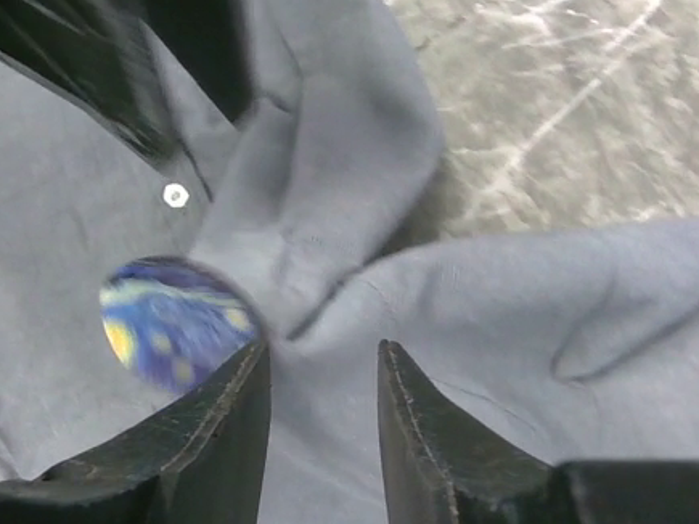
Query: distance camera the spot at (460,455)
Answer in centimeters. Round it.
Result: 8
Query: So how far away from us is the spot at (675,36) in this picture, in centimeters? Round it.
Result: 32
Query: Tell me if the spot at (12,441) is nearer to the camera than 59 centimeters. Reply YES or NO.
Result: YES
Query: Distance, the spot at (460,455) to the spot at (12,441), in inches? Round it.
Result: 11
